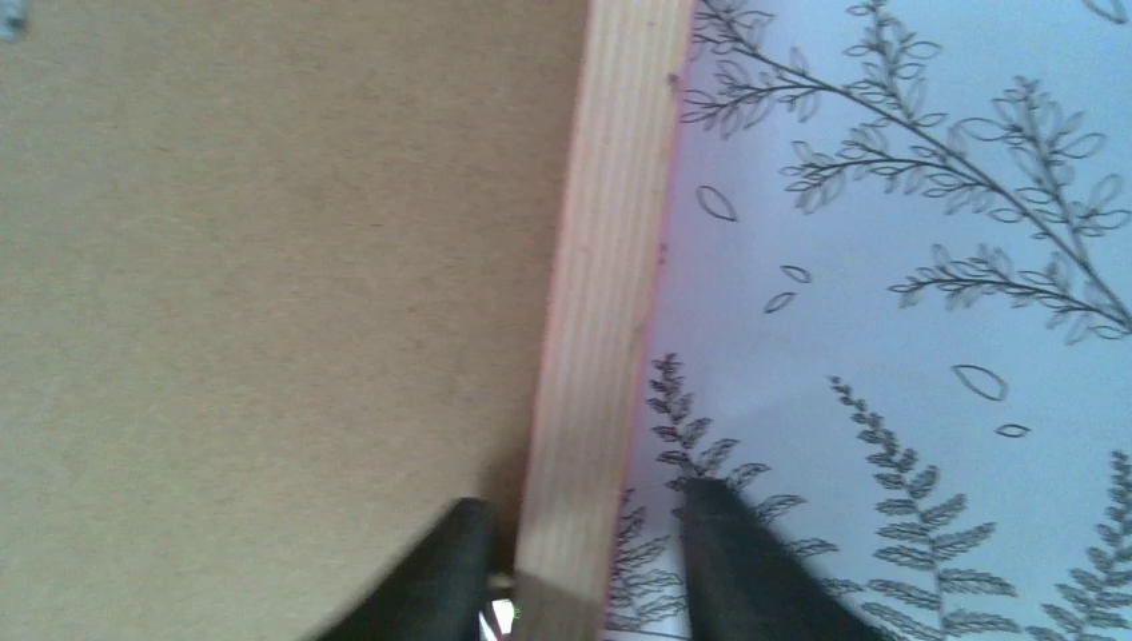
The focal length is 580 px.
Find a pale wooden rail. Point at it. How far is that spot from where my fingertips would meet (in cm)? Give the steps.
Where the fingertips would meet: at (580, 529), depth ≈ 9.5 cm
Pale wooden rail: at (638, 27), depth ≈ 7.8 cm
Ahead = object depth − fingertip depth = 7.8 − 9.5 = -1.7 cm
Right of the fingertips ≈ 0.8 cm
Down from the fingertips ≈ -7.5 cm
Distance = √(ahead² + right² + down²) = √((-1.7)² + 0.8² + (-7.5)²) = 7.7 cm
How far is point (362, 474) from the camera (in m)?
0.099
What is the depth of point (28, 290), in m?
0.112
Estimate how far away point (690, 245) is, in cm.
9.9
